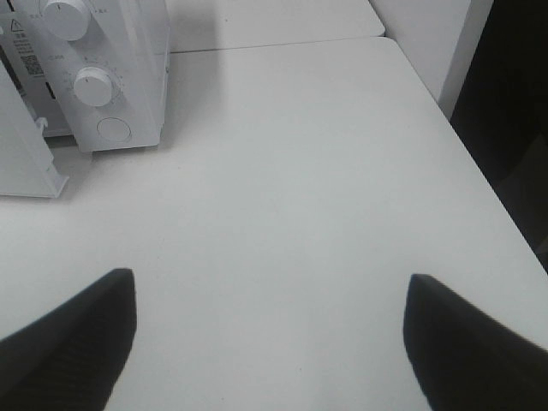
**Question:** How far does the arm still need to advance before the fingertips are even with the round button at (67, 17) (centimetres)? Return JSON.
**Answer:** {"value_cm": 30.9}

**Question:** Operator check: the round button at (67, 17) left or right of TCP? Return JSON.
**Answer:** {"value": "left"}

